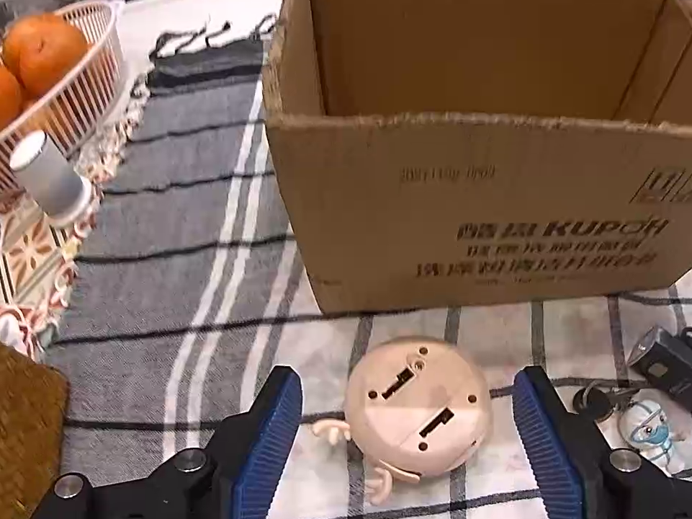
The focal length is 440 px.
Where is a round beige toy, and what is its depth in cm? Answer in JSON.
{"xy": [418, 405], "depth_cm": 19.7}
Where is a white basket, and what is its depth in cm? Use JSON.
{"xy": [86, 93], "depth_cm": 30.2}
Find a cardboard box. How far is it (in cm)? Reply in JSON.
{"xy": [485, 125], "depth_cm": 12.8}
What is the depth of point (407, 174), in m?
0.146
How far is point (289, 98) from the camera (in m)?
0.147
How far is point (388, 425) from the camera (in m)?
0.191
